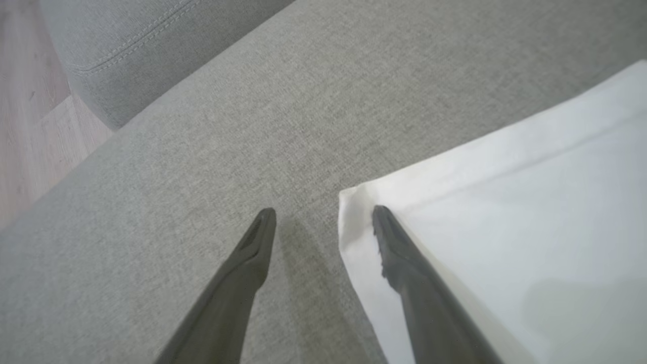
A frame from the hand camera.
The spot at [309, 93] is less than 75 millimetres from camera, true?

No

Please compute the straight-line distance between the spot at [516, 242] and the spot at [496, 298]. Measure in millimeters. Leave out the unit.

21

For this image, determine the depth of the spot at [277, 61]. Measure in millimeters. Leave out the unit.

141

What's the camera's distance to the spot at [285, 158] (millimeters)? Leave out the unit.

116

